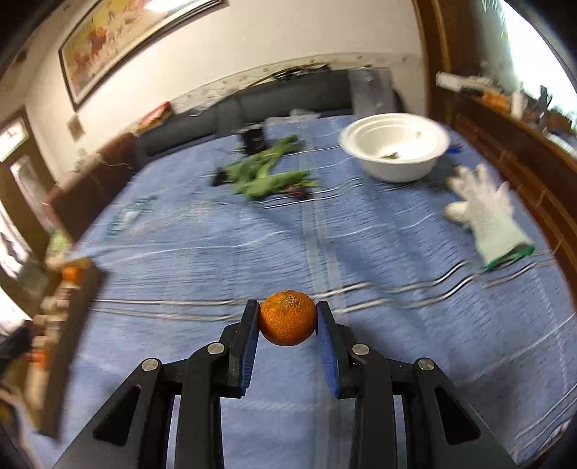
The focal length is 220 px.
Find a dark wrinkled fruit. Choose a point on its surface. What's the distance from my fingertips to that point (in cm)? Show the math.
Where the fingertips would meet: at (287, 310), depth: about 12.9 cm
Dark wrinkled fruit: at (295, 191), depth: about 26.8 cm
Forward = object depth - fingertip depth = 26.8 - 12.9 = 13.9 cm
Right of the fingertips: about 1.2 cm
Down from the fingertips: about -10.8 cm
Straight-line distance = sqrt(forward^2 + right^2 + down^2) = sqrt(13.9^2 + 1.2^2 + (-10.8)^2) = 17.6 cm
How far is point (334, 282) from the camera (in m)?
0.17
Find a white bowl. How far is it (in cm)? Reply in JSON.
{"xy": [417, 140], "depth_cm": 25.3}
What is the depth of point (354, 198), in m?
0.24
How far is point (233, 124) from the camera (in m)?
1.11
